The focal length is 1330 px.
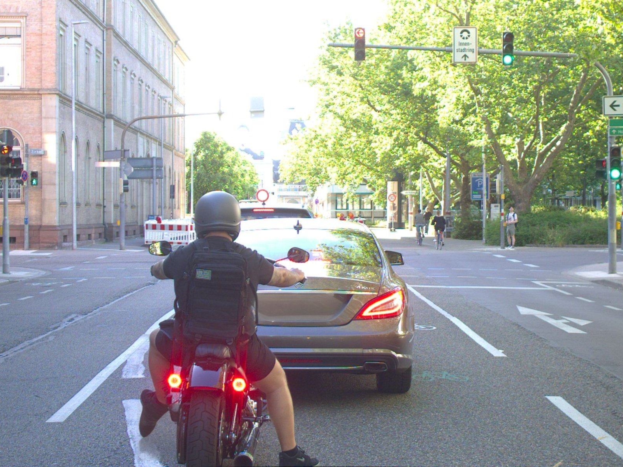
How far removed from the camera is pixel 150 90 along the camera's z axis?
73566 mm

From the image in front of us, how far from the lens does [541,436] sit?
9.15m

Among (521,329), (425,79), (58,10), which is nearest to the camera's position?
(521,329)

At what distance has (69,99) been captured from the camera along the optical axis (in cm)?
5051

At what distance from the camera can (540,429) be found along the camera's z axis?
950cm

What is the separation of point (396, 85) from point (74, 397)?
62589 mm

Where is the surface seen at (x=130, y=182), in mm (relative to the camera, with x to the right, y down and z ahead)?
(-8916, -2492, 65769)

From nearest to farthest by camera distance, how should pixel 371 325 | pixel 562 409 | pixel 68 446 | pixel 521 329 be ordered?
pixel 68 446
pixel 371 325
pixel 562 409
pixel 521 329

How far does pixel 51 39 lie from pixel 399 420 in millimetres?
42911

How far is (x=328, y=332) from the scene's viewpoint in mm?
9956

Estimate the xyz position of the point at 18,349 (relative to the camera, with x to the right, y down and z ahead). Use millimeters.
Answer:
(-3328, 1313, 15168)

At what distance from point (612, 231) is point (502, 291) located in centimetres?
3011

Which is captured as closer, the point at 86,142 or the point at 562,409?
the point at 562,409

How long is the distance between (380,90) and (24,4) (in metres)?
30.2

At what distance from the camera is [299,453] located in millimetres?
7521

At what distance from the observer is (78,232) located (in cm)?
5232

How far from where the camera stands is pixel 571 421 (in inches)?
386

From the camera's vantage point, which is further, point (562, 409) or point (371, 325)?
point (562, 409)

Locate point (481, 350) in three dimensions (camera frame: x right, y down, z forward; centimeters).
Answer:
(187, 128, 1466)

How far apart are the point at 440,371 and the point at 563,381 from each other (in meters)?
1.26

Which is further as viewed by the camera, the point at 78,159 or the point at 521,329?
the point at 78,159

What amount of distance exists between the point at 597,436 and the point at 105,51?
172ft

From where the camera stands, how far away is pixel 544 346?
1524 centimetres
